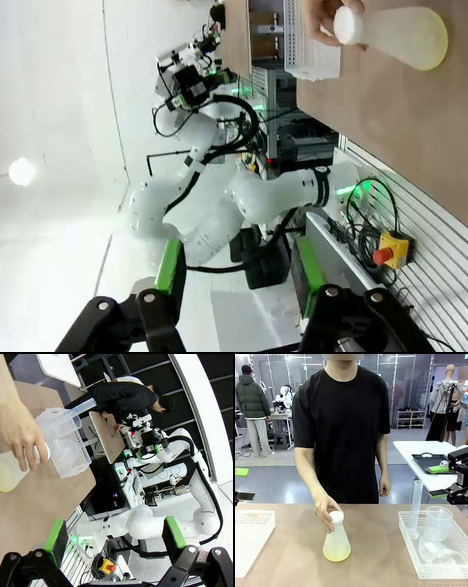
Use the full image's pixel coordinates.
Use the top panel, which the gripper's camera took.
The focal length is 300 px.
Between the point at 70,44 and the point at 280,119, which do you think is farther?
the point at 70,44

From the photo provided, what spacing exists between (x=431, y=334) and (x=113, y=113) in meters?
4.10

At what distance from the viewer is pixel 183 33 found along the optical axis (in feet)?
11.72

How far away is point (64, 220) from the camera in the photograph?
3.43m

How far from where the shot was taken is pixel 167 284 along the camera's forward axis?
109mm

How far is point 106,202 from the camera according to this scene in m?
3.91

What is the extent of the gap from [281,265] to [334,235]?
173.7cm

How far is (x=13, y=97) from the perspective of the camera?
10.890ft

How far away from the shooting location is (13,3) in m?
2.77

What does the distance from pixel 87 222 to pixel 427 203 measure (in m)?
3.73

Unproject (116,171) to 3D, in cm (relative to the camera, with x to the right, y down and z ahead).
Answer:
(-172.1, -6.0, 413.8)

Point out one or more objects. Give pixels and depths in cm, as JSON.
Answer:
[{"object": "flask", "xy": [403, 36], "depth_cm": 32.9}]

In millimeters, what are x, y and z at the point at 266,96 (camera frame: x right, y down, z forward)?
(214, -515, 1874)

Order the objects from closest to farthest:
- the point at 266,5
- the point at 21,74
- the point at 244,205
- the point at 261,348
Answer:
the point at 244,205, the point at 261,348, the point at 266,5, the point at 21,74

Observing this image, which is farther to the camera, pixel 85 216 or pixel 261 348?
pixel 85 216

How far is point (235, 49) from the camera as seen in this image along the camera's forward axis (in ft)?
6.57

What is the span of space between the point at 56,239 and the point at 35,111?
186.3 centimetres

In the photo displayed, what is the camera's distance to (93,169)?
402.5 centimetres
